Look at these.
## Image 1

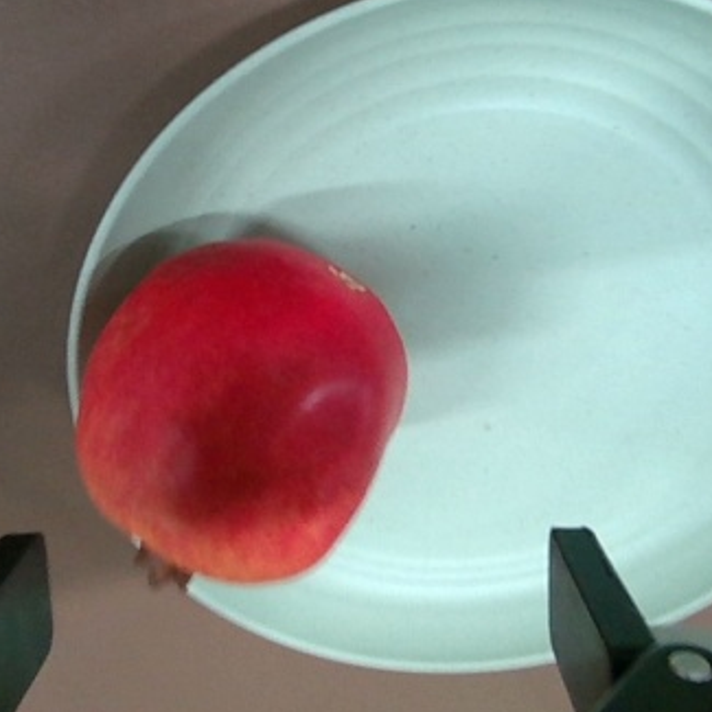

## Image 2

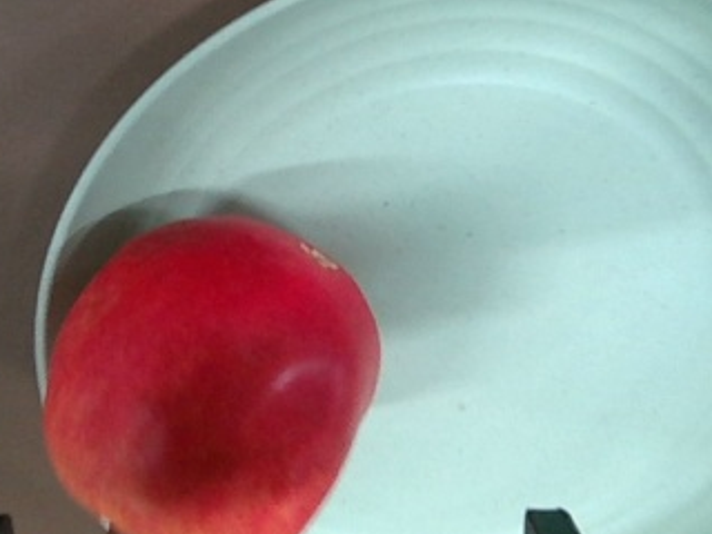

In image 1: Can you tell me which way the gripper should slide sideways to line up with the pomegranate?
Left
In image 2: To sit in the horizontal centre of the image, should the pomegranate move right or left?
Right
